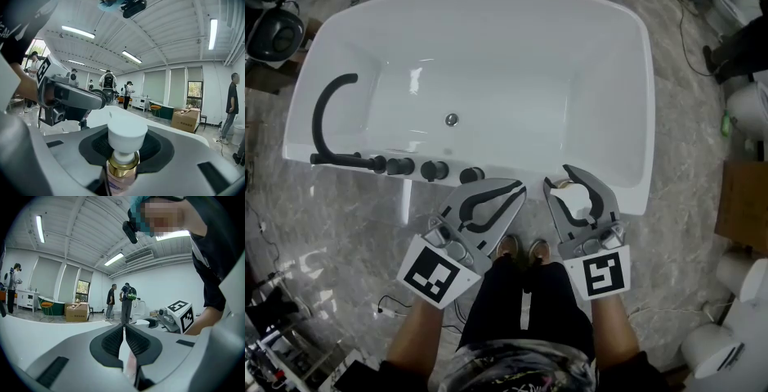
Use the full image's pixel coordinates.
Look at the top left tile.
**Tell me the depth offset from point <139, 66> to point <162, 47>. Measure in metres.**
-2.35 metres

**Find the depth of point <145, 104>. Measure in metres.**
3.77 metres

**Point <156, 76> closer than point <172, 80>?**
No

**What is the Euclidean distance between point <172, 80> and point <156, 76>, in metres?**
1.11 metres

